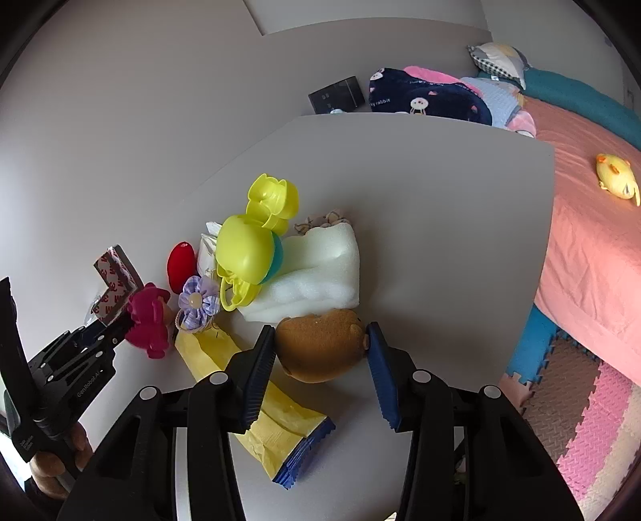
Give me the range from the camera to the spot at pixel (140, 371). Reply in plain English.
That's 17.2 cm.
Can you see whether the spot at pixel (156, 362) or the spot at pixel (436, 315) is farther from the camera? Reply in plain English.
Looks like the spot at pixel (156, 362).
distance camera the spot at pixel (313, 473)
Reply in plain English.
Approximately 9.1 cm.
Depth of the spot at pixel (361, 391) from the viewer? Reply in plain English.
Estimated at 11.3 cm.
